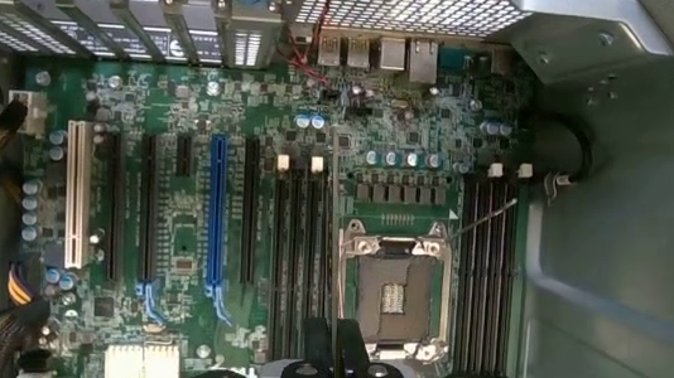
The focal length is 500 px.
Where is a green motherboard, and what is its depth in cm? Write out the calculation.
Pixel: (245, 204)
Edge pixels: (21, 250), (452, 236)
Span in pixels = √((452 − 21)² + (250 − 236)²) = 431 px
True span ≈ 27.0 cm
Depth = focal length × true span ÷ span in pixels = 500 × 27.0 ÷ 431 = 31.3 cm
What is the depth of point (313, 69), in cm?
31.1
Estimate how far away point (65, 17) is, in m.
0.21
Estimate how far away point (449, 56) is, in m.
0.31
